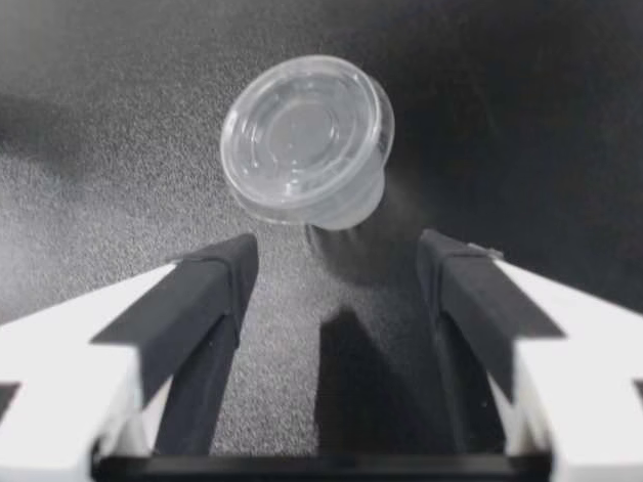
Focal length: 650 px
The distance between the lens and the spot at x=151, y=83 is 23.5 cm.
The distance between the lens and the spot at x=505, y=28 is 19.2 cm.
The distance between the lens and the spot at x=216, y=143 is 21.4 cm.
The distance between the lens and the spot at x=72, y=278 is 21.4 cm.
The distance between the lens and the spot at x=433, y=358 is 16.1 cm.
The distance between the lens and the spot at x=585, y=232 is 16.1 cm.
